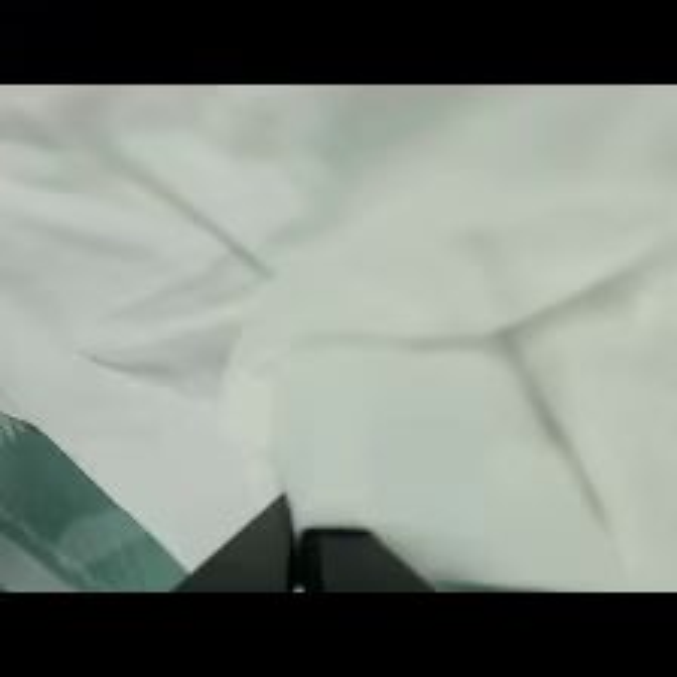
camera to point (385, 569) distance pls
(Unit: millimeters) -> 144 millimeters
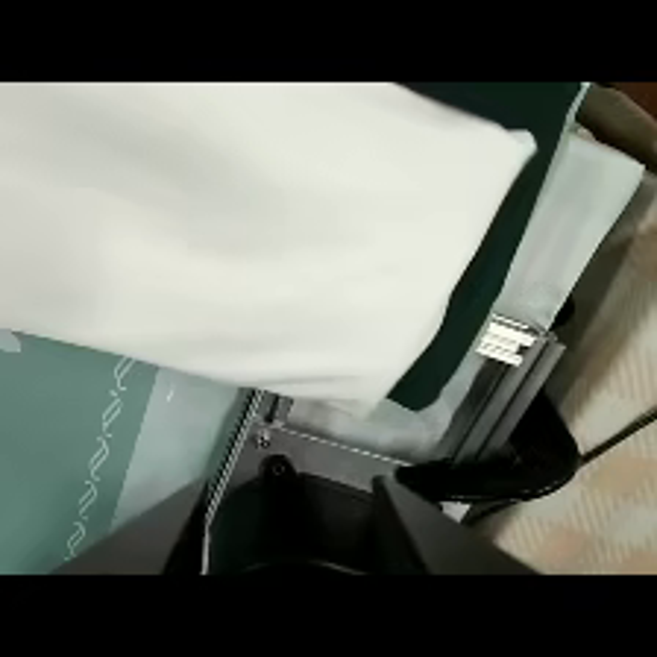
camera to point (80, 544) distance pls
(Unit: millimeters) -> 474 millimeters
